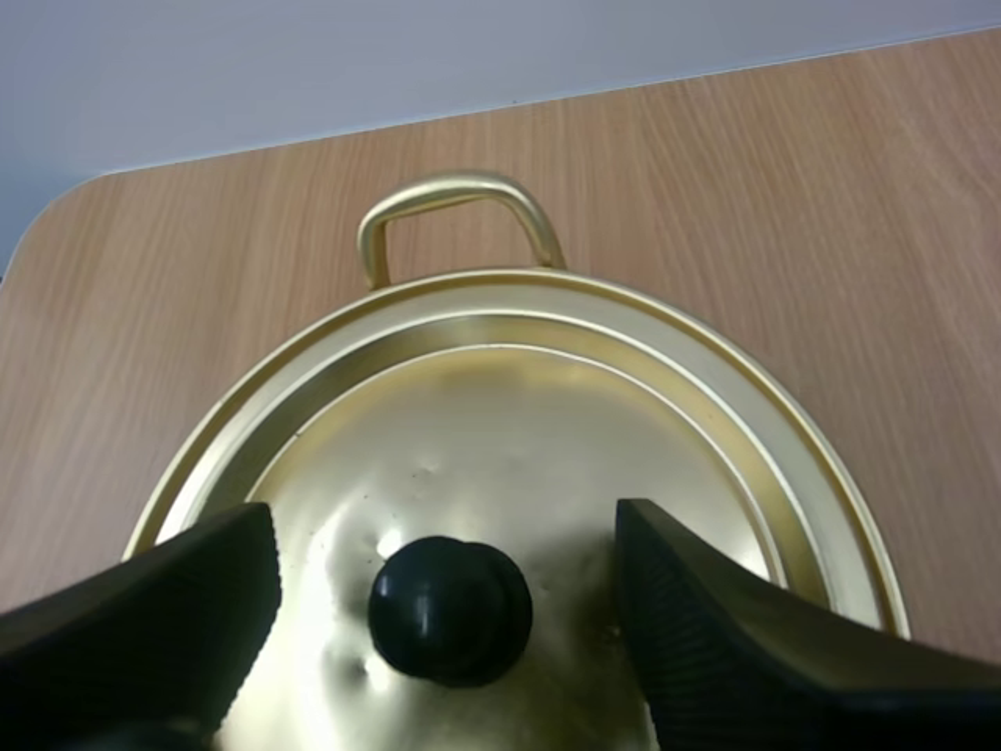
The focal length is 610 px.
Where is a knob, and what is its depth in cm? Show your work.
Position in the image: (448, 607)
Endpoints: (433, 681), (467, 543)
Size in pixels = √((467 - 433)² + (681 - 543)²) = 142 px
True size ≈ 2.4 cm
Distance from the camera = focal length · true size / size in pixels = 610 · 2.4 / 142 = 10.3 cm
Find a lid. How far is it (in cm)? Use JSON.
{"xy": [515, 399], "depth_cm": 14.9}
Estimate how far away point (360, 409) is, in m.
0.158
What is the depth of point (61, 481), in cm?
25.8
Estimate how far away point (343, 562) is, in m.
0.138
